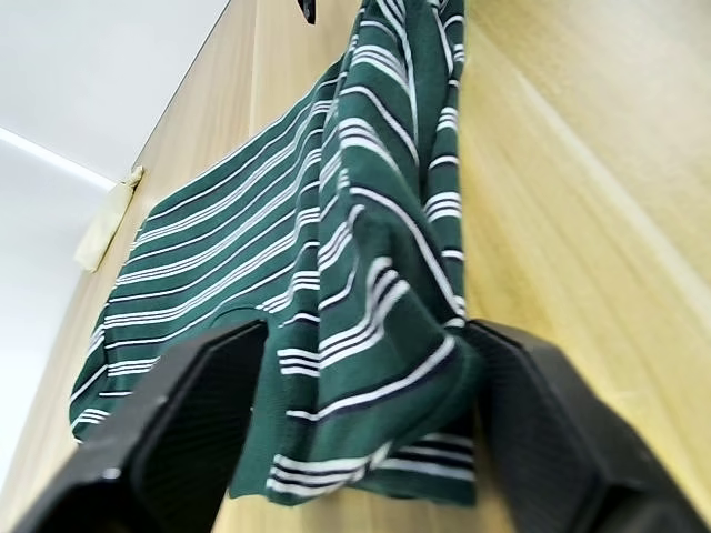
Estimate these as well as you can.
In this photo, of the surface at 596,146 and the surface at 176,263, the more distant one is the surface at 176,263.
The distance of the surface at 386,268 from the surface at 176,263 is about 9.1 inches.
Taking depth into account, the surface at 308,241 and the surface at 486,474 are 4.3 inches apart.
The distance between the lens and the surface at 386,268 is 3.5 inches.
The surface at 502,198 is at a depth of 4.4 inches.
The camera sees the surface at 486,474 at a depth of 3.1 inches.
